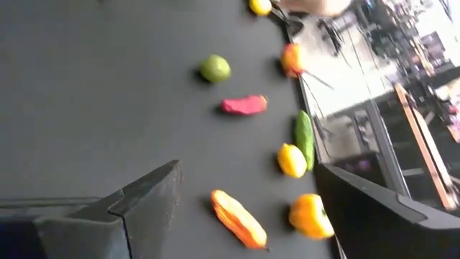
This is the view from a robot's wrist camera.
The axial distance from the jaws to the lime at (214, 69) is 34 cm.
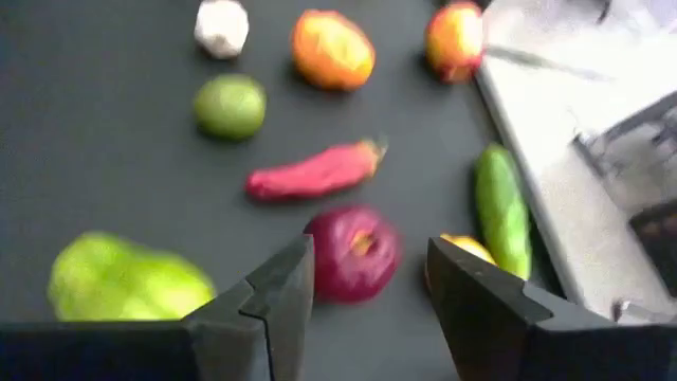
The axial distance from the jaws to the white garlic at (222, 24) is 26 cm.
